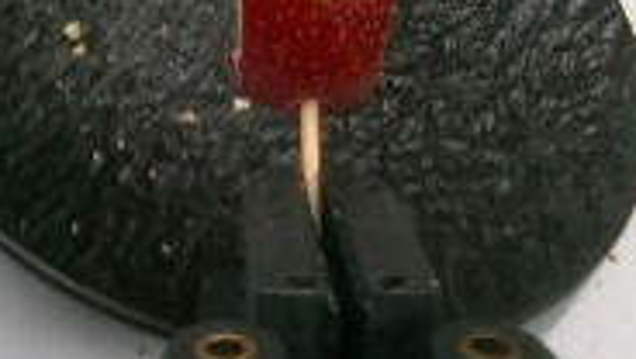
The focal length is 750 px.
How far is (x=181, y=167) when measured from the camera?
0.174 metres

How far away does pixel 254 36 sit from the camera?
0.099 metres

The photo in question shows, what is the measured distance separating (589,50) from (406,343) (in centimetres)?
17.3

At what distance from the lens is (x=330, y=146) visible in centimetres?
19.4

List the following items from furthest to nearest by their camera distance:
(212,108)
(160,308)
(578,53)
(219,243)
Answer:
(578,53)
(212,108)
(219,243)
(160,308)

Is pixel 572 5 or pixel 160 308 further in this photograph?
pixel 572 5

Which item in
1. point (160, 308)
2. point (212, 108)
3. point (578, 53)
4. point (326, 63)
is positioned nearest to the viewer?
point (326, 63)

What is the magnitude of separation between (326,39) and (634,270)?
0.149 meters

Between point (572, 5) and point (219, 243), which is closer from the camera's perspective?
point (219, 243)

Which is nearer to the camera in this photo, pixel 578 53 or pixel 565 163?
pixel 565 163

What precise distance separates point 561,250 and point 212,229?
0.082 meters

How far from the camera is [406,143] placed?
7.88 inches

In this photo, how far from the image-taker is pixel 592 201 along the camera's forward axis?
195mm

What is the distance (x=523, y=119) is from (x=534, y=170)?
1.8 cm

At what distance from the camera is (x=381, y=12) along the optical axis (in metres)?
0.099

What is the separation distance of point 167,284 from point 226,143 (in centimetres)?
4.6

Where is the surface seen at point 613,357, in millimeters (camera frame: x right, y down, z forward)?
(73, 45, 196)

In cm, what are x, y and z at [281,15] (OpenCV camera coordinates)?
(-0.5, -2.1, 9.6)

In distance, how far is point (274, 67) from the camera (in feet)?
0.329

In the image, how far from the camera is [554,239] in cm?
18.5

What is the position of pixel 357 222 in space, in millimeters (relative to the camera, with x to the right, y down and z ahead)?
(4, 5, 92)

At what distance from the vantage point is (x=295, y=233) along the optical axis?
91 mm
